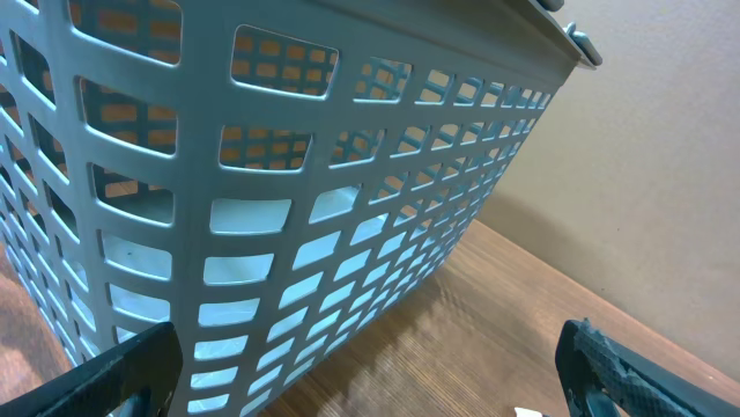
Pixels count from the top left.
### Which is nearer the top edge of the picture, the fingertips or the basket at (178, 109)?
The basket at (178, 109) is nearer the top of the picture than the fingertips.

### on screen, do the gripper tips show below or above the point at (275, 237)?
In the frame, the gripper tips are below the point at (275, 237).

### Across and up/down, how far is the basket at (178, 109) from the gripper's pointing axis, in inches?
Move the gripper 1.7 in to the left and 2.2 in up.

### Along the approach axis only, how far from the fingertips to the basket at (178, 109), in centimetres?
Close to 1.4 cm.

